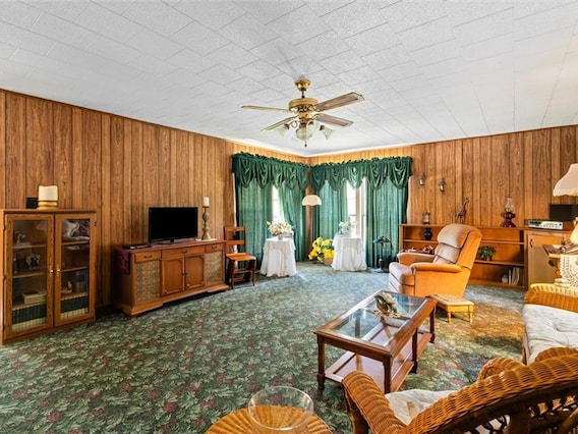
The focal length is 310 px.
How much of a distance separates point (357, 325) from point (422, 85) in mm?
2536

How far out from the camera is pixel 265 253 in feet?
20.1

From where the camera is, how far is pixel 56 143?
3.59m

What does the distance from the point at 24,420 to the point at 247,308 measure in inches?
96.7

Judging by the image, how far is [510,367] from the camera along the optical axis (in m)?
1.51

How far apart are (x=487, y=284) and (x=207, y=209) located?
5023 millimetres

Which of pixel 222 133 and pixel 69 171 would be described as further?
pixel 222 133

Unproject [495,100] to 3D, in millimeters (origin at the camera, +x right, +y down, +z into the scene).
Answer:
(2477, -1405, 3855)

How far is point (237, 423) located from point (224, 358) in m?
1.60

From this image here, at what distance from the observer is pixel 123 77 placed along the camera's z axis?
3.00 meters

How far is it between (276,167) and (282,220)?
1178 millimetres

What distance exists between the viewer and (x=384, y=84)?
329 cm

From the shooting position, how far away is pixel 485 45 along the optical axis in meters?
2.54

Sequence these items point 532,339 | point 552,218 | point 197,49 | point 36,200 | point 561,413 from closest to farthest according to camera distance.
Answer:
point 561,413, point 532,339, point 197,49, point 36,200, point 552,218

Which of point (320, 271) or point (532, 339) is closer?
point (532, 339)

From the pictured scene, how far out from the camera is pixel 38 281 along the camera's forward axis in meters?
3.22

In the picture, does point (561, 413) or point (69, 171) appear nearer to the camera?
point (561, 413)

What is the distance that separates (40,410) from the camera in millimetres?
1991

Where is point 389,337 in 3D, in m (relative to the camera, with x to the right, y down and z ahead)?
(0.75, 0.91, 2.38)

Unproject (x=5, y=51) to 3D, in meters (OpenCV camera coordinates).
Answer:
(-2.32, -1.35, 2.44)

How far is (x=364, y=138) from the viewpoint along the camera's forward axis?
577 centimetres

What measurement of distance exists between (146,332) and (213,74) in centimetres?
275

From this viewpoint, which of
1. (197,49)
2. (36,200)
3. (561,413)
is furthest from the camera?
(36,200)
